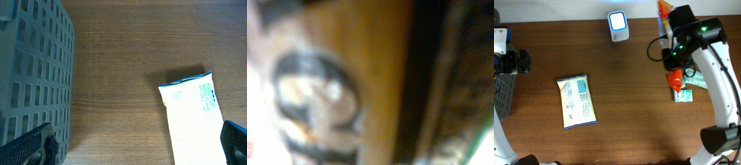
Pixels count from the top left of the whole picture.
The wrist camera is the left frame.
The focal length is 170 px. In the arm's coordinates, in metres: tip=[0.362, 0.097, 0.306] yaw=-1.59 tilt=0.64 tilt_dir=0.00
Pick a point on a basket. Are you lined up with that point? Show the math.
Basket: at (23, 55)
Spot straight below the gripper: (140, 109)
Gap right in the picture ≈ -0.137 m
Gap up in the picture ≈ 0.069 m
Picture right, in the arm's axes = (cos(yaw), sin(yaw)) = (cos(-1.59), sin(-1.59)) = (-0.019, -1.000)
Picture up, in the arm's axes = (-sin(yaw), cos(yaw)) = (1.000, -0.019)
Move = gap right × picture right + gap up × picture up = -0.137 × (-0.019, -1.000) + 0.069 × (1.000, -0.019) = (0.072, 0.136) m
Target = tip + move = (0.362, 0.097) + (0.072, 0.136) = (0.434, 0.233) m
Distance to move = √(0.072² + 0.136²) = 0.154 m
Lined up (within 0.02 m)? 0.154 ≥ 0.02, so no
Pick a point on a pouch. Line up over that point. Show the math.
Pouch: at (193, 118)
Spot straight below the gripper: (140, 109)
Gap right in the picture ≈ 0.117 m
Gap up in the picture ≈ -0.016 m
Picture right, in the arm's axes = (cos(yaw), sin(yaw)) = (cos(-1.59), sin(-1.59)) = (-0.019, -1.000)
Picture up, in the arm's axes = (-sin(yaw), cos(yaw)) = (1.000, -0.019)
Move = gap right × picture right + gap up × picture up = 0.117 × (-0.019, -1.000) + (-0.016) × (1.000, -0.019) = (-0.018, -0.117) m
Target = tip + move = (0.362, 0.097) + (-0.018, -0.117) = (0.344, -0.020) m
Distance to move = √((-0.018)² + (-0.117)²) = 0.118 m
Lined up before the move (within 0.02 m)? 0.118 ≥ 0.02, so no
